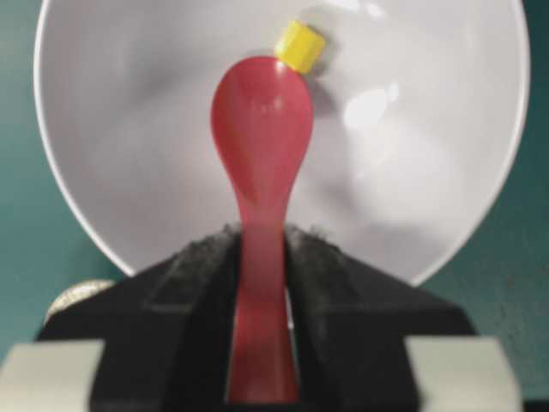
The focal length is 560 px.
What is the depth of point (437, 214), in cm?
18.5
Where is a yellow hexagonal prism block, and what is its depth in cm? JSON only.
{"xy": [299, 45], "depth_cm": 21.1}
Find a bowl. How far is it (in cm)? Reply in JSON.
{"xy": [428, 172], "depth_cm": 19.7}
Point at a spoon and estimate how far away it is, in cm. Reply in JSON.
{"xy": [259, 136], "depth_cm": 17.6}
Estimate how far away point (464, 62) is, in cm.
18.1
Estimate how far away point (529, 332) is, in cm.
24.3
